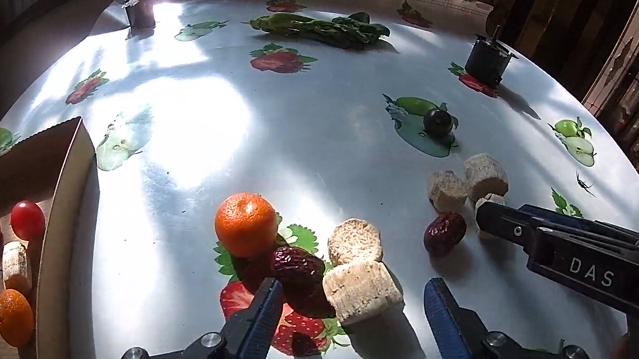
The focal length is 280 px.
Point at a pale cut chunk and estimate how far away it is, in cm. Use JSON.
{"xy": [361, 288], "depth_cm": 11.8}
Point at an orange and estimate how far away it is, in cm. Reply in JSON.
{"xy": [246, 228], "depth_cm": 12.8}
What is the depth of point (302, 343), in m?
0.12
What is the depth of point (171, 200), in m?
0.15
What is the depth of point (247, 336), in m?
0.08
